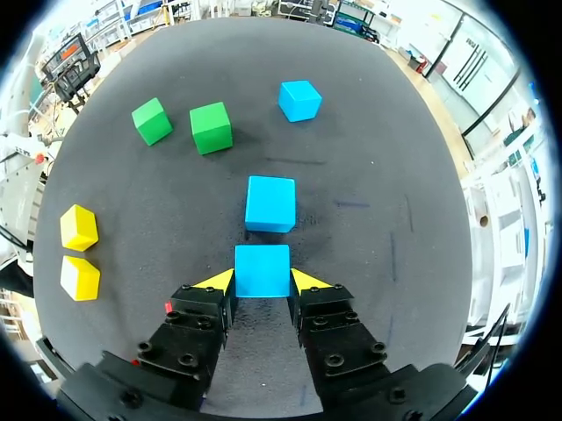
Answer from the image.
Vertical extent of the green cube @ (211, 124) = 2.7 cm
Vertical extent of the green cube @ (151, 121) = 2.9 cm
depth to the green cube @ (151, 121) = 13.1 cm
